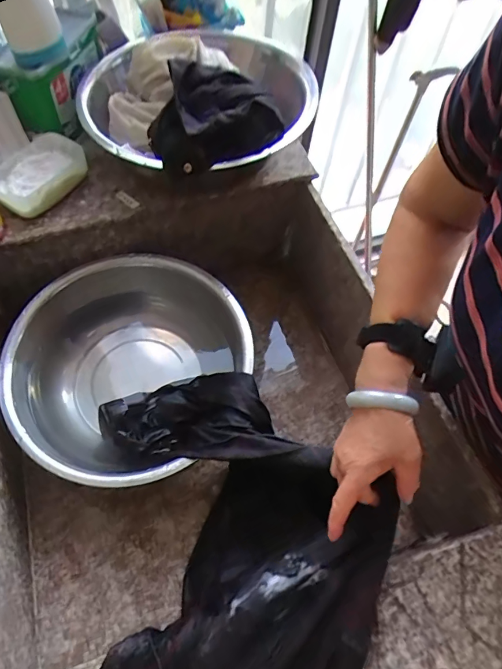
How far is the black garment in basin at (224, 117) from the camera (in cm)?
59.9
